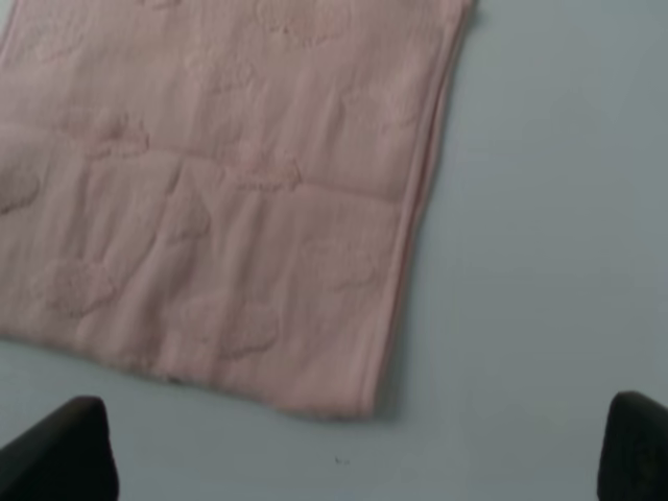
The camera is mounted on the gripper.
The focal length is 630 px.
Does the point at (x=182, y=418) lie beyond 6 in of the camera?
yes
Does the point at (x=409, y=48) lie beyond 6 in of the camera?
yes
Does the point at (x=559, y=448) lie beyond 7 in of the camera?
yes
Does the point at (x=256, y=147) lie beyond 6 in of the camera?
yes
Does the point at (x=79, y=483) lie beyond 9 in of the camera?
no
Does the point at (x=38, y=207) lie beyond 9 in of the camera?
yes
